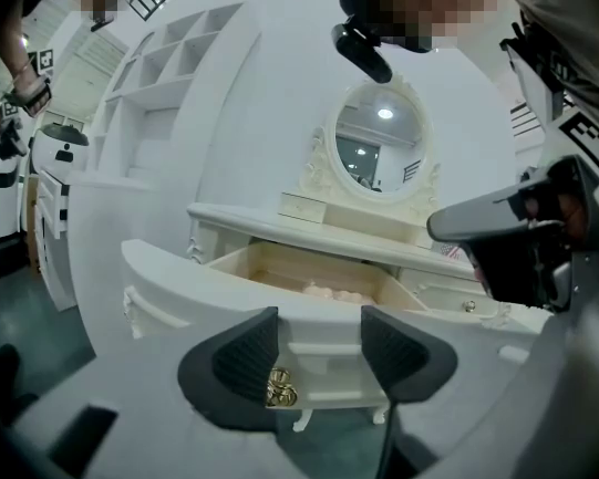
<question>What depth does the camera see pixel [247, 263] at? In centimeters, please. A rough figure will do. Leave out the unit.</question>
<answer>34</answer>
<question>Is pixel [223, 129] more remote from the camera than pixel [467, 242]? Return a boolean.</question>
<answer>True</answer>
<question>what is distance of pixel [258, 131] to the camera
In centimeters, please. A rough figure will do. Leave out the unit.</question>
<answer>70</answer>
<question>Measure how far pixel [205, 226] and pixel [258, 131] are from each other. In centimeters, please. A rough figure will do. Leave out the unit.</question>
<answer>60</answer>
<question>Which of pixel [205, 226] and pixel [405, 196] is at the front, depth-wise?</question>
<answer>pixel [205, 226]</answer>
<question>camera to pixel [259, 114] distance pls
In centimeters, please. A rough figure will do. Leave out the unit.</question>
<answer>69</answer>
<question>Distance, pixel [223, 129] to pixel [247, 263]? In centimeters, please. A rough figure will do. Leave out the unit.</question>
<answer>77</answer>
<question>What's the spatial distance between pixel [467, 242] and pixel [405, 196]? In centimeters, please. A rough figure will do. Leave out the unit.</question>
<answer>67</answer>
